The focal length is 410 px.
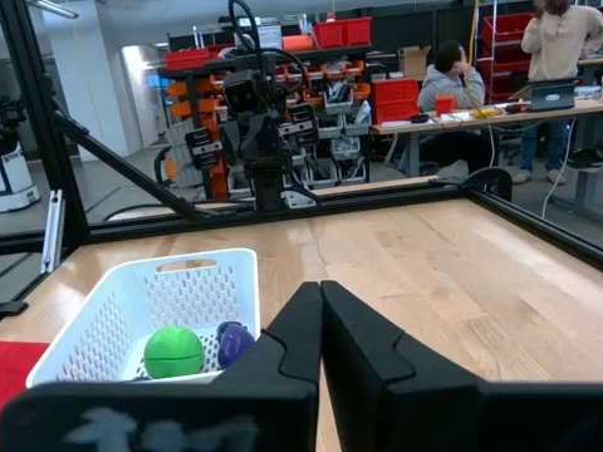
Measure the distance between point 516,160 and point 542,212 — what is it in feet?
2.976

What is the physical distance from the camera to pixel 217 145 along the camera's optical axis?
1.941 ft

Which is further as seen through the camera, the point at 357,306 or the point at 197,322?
the point at 197,322

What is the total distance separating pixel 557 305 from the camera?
16.15 inches

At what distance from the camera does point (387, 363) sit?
6.4cm

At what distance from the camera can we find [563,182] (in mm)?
2775

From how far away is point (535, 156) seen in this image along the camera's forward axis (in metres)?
3.133

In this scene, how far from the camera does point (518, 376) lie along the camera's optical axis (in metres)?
0.327

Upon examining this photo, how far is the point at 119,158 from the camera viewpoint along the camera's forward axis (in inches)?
25.80

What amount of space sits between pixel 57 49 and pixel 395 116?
11.951 ft

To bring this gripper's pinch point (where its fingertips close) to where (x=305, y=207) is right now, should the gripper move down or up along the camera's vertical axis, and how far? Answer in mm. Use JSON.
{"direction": "up", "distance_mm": 50}

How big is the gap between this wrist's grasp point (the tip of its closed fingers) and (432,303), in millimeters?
354

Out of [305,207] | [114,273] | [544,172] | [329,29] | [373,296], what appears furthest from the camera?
[544,172]

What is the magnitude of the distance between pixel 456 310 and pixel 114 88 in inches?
175.25

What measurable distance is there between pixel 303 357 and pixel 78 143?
2.220 ft

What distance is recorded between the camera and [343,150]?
1965 millimetres

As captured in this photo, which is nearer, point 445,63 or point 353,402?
point 353,402

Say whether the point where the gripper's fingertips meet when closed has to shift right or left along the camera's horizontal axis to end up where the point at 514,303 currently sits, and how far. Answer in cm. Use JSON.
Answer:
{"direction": "right", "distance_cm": 20.8}

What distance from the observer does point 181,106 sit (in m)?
2.238

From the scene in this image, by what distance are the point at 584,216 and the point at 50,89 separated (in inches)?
106.79

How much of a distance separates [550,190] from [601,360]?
275.2 centimetres

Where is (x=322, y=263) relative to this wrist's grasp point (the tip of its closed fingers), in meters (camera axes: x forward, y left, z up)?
(0.434, -0.022, -0.030)

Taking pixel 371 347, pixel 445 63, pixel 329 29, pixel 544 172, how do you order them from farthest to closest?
pixel 544 172 → pixel 445 63 → pixel 329 29 → pixel 371 347

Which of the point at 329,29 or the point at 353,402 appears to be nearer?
the point at 353,402

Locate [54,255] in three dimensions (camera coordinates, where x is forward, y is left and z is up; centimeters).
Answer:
(60.1, 37.6, -4.5)

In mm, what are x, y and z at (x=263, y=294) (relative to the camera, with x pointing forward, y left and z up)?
(479, 46, -80)

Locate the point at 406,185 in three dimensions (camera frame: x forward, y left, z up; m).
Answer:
(0.774, -0.194, 0.076)
